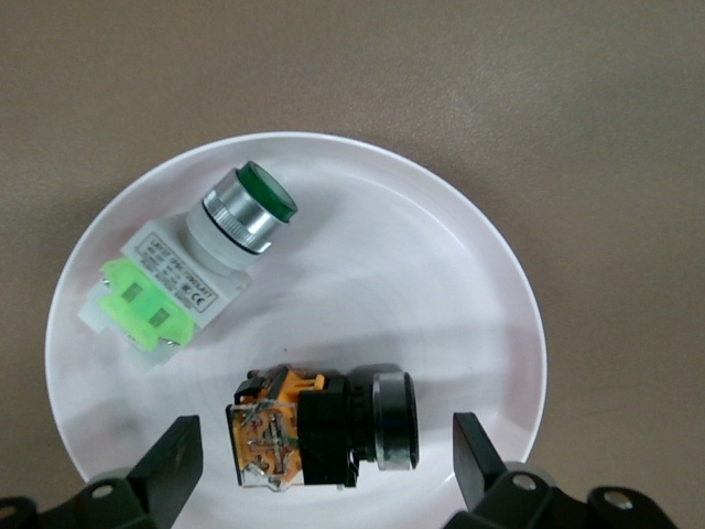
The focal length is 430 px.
[request] Where do I need to move, side to side and up and down, to be pointing at the pink plate at (x=441, y=277)? Reply in plain English.
[reply] The sideways and vertical offset from the gripper's axis to the pink plate at (x=441, y=277) is 0.044 meters right and 0.055 meters up.
[request] Along the gripper's pointing direction, how far is the fingertip plane from the pink plate at (x=441, y=277)? Reply in plain English.
[reply] Only counting the approach direction, the pink plate at (x=441, y=277) is forward of the fingertip plane by 0.007 meters.
[request] How close are the fingertips to the orange switch at (x=321, y=431), distance-wise? Reply in plain English.
[reply] Measured at the fingertips, my distance to the orange switch at (x=321, y=431) is 0.014 meters.
